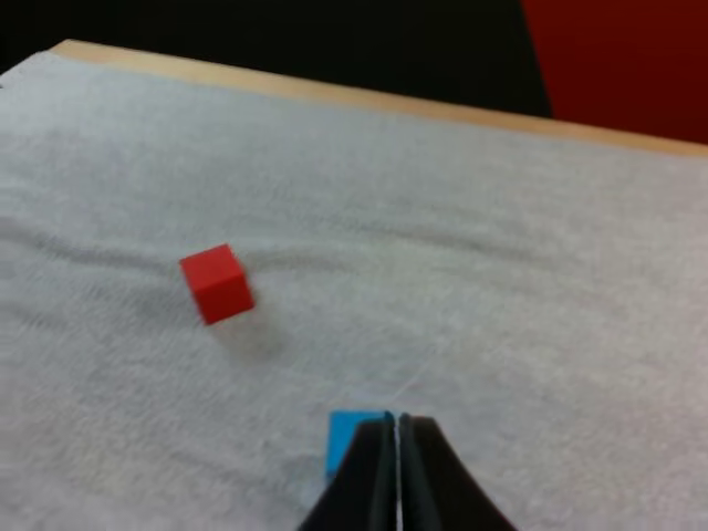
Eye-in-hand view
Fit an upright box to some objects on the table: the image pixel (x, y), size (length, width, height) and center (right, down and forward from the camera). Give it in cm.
red cube: [216, 279]; [4.1, 4.0, 3.5]; [-10.2, 1.6, 50.7] cm

